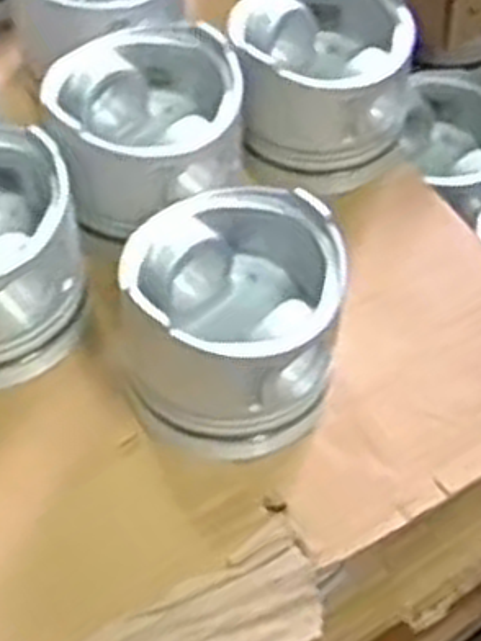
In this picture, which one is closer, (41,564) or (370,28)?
(41,564)

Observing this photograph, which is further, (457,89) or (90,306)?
(457,89)

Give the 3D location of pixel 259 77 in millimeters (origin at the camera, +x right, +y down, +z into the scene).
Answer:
(10, -131, 653)

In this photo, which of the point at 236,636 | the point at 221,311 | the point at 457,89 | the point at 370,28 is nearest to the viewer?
the point at 236,636

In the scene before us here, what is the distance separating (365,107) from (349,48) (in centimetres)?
7.3

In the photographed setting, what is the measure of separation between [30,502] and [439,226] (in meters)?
0.274

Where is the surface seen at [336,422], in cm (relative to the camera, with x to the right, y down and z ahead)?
(4.8, 5.1, 60.9)

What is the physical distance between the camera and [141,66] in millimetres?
690

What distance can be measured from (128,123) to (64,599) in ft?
0.894

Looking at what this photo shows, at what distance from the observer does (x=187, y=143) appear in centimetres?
62.7

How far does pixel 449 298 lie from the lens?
655 mm

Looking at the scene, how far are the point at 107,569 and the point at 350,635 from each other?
0.525ft

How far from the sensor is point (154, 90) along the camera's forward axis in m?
0.696

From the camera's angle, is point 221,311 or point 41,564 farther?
point 221,311

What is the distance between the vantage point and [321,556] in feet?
1.852

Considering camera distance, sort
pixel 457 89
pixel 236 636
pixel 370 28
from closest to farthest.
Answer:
1. pixel 236 636
2. pixel 370 28
3. pixel 457 89

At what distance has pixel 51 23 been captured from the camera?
2.314ft

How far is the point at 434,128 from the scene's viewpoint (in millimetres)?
820

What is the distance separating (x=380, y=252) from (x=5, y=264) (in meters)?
0.207

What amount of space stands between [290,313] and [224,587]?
128 mm

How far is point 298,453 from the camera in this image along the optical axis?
598 millimetres

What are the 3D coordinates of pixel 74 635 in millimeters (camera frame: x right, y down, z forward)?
(-72, 137, 538)

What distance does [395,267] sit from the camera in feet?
2.178
